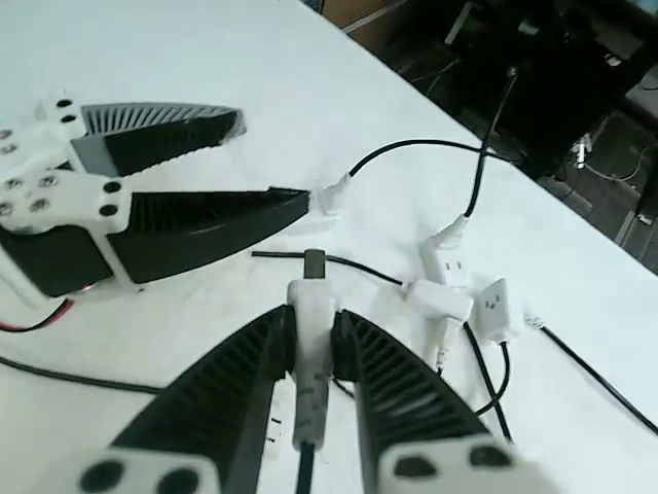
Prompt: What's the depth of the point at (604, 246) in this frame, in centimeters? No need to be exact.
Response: Roughly 49 centimeters.

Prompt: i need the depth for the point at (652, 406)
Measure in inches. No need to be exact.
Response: 16 inches.

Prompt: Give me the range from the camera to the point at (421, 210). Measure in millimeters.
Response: It's 449 millimeters away.

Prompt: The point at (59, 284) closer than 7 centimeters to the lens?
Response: no

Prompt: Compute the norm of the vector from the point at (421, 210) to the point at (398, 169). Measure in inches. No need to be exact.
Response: ~2 inches

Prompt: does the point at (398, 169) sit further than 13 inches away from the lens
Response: yes

